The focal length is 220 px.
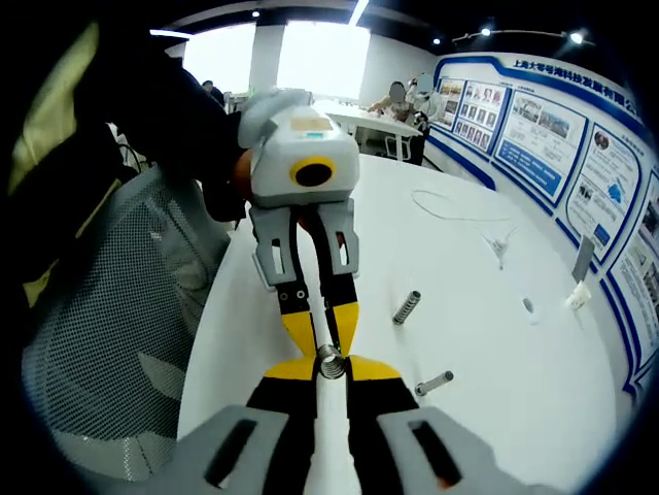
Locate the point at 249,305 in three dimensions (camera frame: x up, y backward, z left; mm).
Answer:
(-63, -251, 104)

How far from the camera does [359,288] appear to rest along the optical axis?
0.987 ft

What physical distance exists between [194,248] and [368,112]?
2.842m

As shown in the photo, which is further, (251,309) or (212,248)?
(212,248)

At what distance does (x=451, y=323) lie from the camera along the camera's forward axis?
27.4cm

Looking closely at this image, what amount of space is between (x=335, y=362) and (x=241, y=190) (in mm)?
171

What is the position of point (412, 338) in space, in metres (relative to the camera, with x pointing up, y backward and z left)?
(-0.108, -0.251, -0.101)

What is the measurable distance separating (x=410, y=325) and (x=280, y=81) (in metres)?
4.713

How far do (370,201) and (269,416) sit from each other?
0.484 metres

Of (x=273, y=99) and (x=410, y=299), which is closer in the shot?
(x=273, y=99)

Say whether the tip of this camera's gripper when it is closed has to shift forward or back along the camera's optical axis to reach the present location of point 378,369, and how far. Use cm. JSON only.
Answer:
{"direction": "back", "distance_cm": 3.8}

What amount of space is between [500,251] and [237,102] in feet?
15.572

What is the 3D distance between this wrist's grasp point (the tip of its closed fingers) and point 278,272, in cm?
7.0

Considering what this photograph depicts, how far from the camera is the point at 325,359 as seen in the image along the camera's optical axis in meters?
0.115

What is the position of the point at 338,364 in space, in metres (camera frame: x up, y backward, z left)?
(-0.062, -0.112, -0.003)

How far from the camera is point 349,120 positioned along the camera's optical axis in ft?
5.987

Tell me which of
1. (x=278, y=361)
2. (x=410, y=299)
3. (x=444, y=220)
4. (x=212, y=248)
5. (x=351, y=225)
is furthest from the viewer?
(x=444, y=220)

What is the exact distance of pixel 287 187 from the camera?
13.6 centimetres

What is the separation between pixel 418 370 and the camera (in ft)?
0.718

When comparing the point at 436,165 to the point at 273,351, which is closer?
the point at 273,351

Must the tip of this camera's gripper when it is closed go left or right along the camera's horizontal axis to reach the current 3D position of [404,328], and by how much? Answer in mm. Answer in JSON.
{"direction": "right", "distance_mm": 88}

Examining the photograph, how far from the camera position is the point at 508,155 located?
5.744 feet

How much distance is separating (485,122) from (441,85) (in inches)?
66.50

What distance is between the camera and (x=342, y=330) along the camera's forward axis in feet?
0.498

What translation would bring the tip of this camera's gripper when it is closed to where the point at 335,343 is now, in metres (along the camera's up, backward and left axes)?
(-0.005, -0.029, 0.003)

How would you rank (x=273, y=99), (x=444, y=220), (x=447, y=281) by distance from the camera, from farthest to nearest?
(x=444, y=220) → (x=447, y=281) → (x=273, y=99)

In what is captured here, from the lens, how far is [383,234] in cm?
40.3
